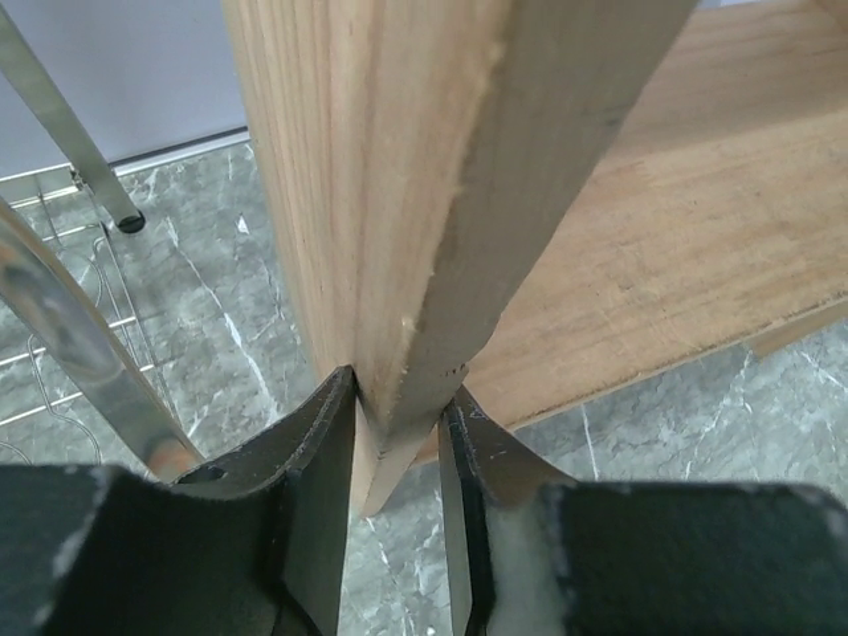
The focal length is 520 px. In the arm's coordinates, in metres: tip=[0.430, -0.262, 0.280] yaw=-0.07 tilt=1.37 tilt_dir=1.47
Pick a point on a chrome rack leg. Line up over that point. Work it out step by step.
Chrome rack leg: at (40, 290)
Going straight down, the gripper lands at: (363, 511)
Gap right in the image ≈ -0.115 m
Gap up in the image ≈ 0.029 m
Image right, in the arm's axes = (cos(yaw), sin(yaw)) = (cos(-0.07), sin(-0.07)) = (0.998, -0.070)
Image up, in the arm's axes = (-sin(yaw), cos(yaw)) = (0.070, 0.998)
Move = gap right · image right + gap up · image up = -0.115 · (0.998, -0.070) + 0.029 · (0.070, 0.998) = (-0.113, 0.037) m
New position = tip + move = (0.430, -0.262) + (-0.113, 0.037) = (0.317, -0.225) m
Distance to move = √((-0.113)² + 0.037²) = 0.119 m
Lined up to begin with (within 0.02 m)? 0.119 ≥ 0.02, so no
